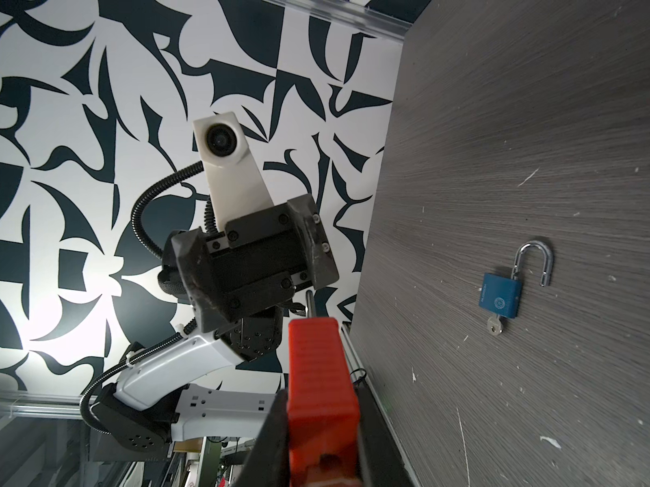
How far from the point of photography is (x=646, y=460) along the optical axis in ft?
0.54

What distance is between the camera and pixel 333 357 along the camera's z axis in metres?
0.09

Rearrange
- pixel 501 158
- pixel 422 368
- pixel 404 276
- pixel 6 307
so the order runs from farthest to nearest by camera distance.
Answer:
1. pixel 6 307
2. pixel 404 276
3. pixel 422 368
4. pixel 501 158

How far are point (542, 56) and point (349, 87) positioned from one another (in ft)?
1.65

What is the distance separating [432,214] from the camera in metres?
0.42

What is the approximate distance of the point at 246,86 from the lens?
2.198ft

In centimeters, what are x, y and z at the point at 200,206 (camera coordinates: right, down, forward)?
(-31.4, -8.7, 69.0)

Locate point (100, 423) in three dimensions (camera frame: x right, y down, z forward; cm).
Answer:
(-30.7, 23.2, 36.8)

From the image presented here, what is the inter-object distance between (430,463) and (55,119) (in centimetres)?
94.6

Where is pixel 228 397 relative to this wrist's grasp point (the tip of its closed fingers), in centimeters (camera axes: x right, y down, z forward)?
(-15.6, 18.4, 34.7)

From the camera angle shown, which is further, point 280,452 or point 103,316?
point 103,316

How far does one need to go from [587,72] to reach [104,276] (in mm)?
909

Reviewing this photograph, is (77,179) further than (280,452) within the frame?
Yes

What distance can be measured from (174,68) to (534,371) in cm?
82.4

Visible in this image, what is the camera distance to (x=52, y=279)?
25.76 inches

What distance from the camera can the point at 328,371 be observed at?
3.29 inches

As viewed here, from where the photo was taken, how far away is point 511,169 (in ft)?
0.95

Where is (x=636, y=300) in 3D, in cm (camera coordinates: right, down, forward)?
(20.2, 3.4, 17.9)

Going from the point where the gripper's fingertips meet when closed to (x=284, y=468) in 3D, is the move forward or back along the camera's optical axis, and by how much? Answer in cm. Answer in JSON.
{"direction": "back", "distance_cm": 2.5}

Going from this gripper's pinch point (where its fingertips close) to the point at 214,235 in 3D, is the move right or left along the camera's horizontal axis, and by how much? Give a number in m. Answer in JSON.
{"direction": "left", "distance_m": 0.084}

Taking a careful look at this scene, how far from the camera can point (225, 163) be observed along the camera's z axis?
7.99 inches

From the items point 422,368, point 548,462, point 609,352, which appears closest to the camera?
point 609,352

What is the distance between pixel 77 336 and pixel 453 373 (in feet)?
2.83

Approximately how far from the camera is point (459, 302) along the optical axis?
1.111ft

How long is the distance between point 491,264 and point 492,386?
0.381 ft

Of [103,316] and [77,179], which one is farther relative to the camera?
[103,316]

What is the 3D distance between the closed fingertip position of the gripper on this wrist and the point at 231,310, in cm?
12.2
